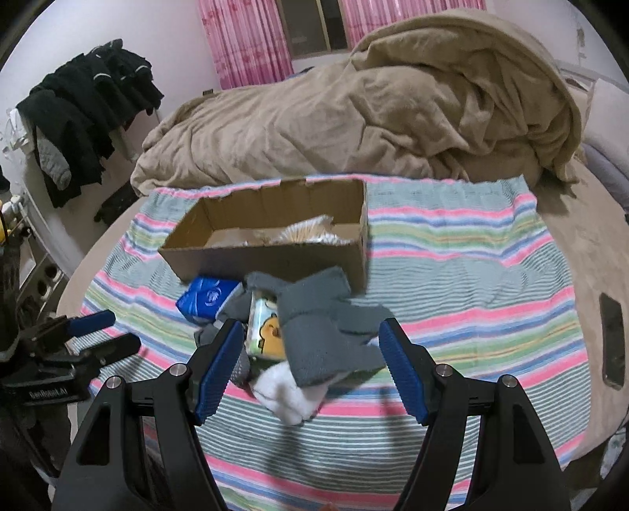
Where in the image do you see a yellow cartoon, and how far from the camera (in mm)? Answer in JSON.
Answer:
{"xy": [267, 330], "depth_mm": 195}

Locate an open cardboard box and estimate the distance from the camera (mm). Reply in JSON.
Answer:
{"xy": [271, 258], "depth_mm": 230}

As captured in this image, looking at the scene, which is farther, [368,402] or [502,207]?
[502,207]

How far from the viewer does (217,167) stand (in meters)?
0.504

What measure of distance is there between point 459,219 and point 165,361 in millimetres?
418

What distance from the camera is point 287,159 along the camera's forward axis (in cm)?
43.5

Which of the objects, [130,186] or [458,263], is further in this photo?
[130,186]

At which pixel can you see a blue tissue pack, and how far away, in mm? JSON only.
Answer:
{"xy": [208, 297], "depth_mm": 246}

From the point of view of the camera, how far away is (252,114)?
55.8cm

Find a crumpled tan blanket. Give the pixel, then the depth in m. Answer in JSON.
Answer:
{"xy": [374, 110], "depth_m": 0.353}

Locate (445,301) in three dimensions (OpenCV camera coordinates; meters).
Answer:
(0.136, 0.044, 0.216)

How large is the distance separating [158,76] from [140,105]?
0.766 meters

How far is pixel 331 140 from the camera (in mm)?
382

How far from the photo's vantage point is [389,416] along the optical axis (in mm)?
160

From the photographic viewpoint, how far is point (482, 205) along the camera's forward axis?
0.297 metres

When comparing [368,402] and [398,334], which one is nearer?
[398,334]

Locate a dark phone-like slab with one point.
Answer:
[612, 340]

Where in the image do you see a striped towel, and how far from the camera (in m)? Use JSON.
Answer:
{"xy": [452, 299], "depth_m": 0.214}

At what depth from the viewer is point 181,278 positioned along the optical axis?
309mm

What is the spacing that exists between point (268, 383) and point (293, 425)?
45mm

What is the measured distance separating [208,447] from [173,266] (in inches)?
8.99

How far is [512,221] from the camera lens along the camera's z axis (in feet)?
0.883

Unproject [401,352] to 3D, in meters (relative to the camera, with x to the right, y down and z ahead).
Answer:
(0.036, 0.037, 0.085)
